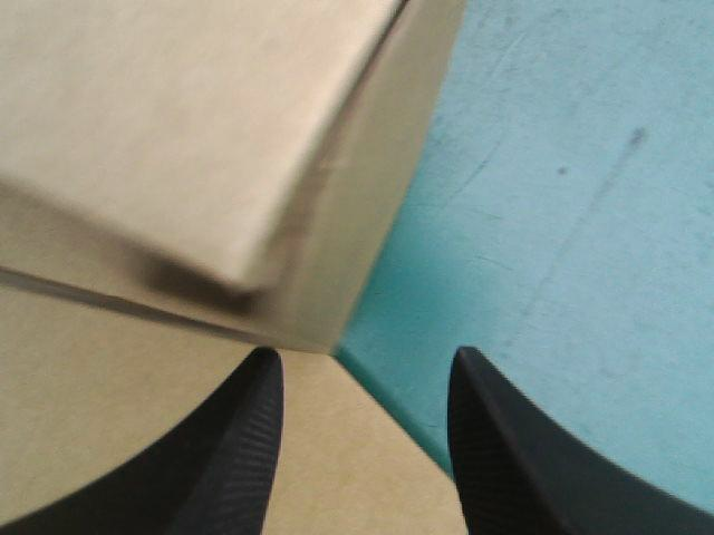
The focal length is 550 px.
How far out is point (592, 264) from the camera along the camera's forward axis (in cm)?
26.4

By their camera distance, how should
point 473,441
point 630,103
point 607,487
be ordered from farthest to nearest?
point 630,103 → point 473,441 → point 607,487

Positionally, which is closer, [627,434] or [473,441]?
[473,441]

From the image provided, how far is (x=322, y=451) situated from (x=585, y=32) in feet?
0.78

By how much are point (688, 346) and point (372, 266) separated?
15.3cm

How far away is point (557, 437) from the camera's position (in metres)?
0.08

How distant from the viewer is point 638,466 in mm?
264

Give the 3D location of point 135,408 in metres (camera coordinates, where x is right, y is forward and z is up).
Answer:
(-0.111, 0.282, -0.085)

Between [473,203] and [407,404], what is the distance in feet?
0.34

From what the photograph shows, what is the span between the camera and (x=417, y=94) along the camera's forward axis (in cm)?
26.6

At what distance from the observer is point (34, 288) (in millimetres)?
285

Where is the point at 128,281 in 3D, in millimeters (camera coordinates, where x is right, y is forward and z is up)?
(-114, 280, -20)

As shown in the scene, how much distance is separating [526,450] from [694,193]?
231 mm

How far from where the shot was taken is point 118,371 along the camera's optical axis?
28.2cm

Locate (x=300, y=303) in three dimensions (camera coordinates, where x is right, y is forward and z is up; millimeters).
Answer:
(-27, 274, -31)

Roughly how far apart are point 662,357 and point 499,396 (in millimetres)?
207

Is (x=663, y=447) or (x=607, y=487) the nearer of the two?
(x=607, y=487)

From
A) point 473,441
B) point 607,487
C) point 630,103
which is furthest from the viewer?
point 630,103

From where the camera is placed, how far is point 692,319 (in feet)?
0.86

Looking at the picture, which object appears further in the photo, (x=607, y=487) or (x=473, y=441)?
(x=473, y=441)

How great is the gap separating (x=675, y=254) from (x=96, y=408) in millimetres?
294

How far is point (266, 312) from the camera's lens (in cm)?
27.5

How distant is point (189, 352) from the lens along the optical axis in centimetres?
27.9
